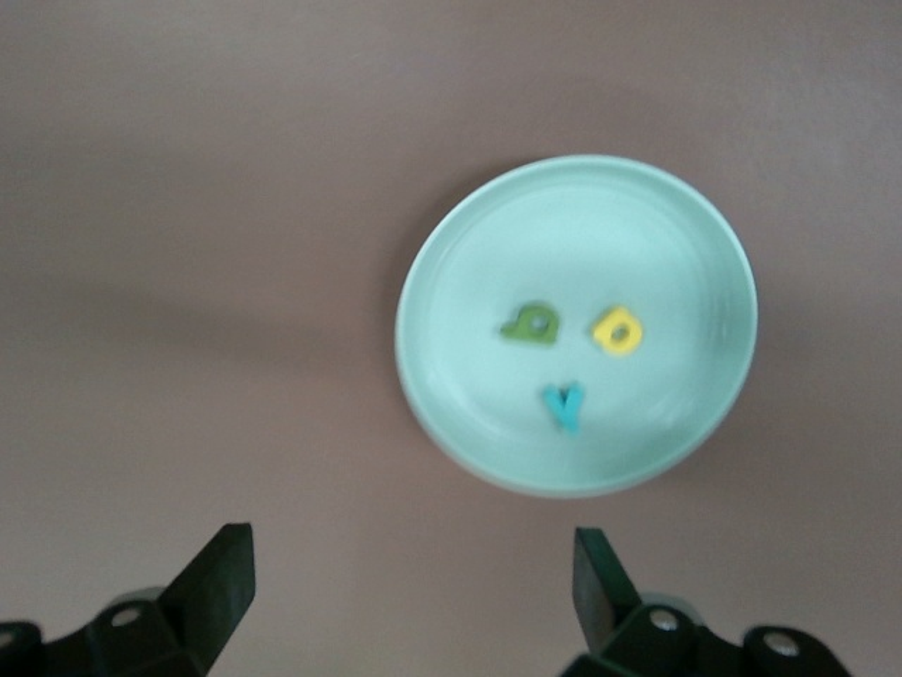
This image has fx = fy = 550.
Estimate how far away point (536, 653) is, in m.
0.42
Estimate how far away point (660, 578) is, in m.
0.39
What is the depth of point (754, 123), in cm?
28.4
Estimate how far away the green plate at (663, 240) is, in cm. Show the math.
Physical span ≈ 19.9 cm
Opposite edges: (395, 326), (757, 326)
Span in the image = 757 - 395 = 362 px
Depth = focal length × physical span / span in the image = 550 × 19.9 / 362 = 30.2 cm
